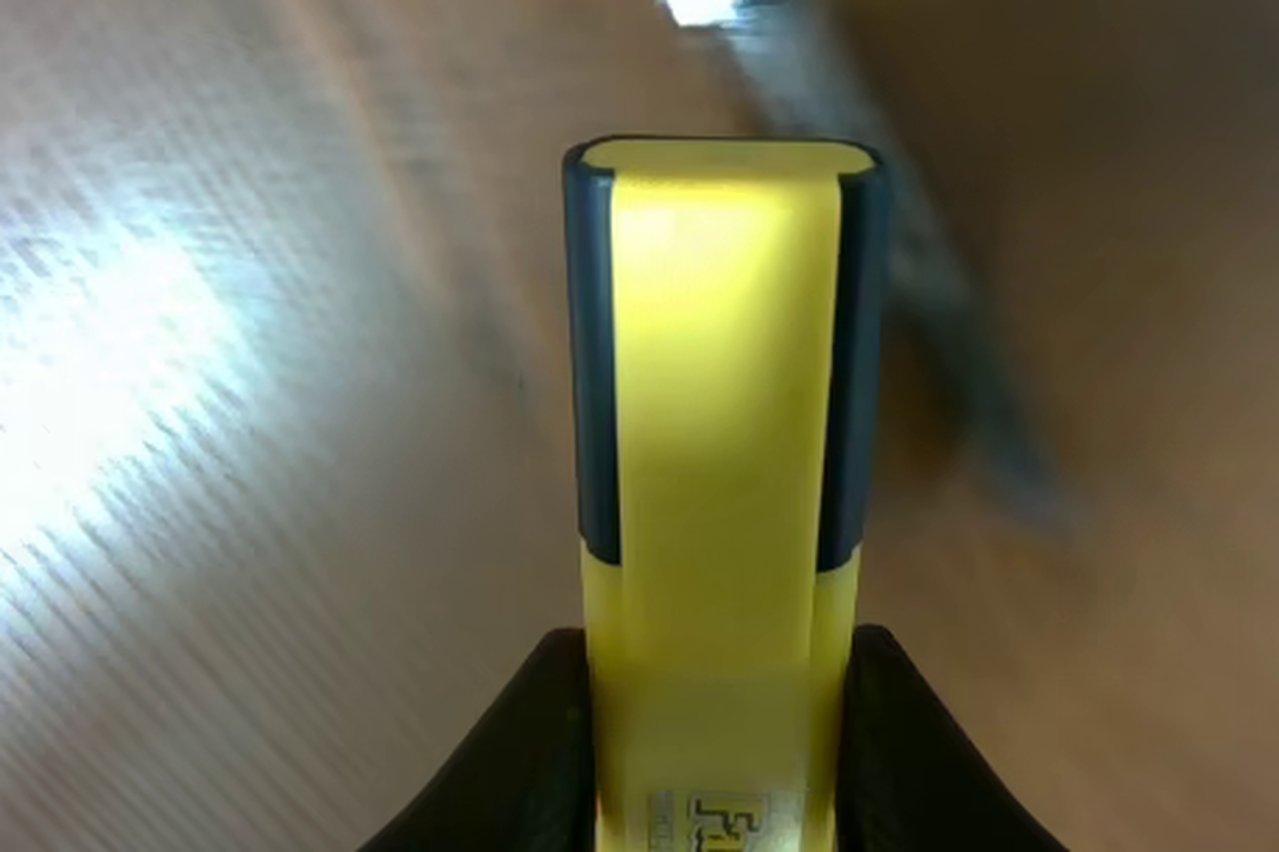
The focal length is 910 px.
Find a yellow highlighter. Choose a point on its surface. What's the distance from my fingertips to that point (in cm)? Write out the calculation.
Where the fingertips would meet: pixel (699, 677), depth ≈ 9.5 cm
Yellow highlighter: pixel (721, 230), depth ≈ 6.6 cm
Ahead = object depth - fingertip depth = 6.6 - 9.5 = -2.9 cm
Right of the fingertips ≈ 0.2 cm
Down from the fingertips ≈ -4.3 cm
Total distance = √(ahead² + right² + down²) = √((-2.9)² + 0.2² + (-4.3)²) = 5.2 cm
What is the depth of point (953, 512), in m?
0.19
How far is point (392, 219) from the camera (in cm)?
15.8
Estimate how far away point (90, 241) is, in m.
0.15
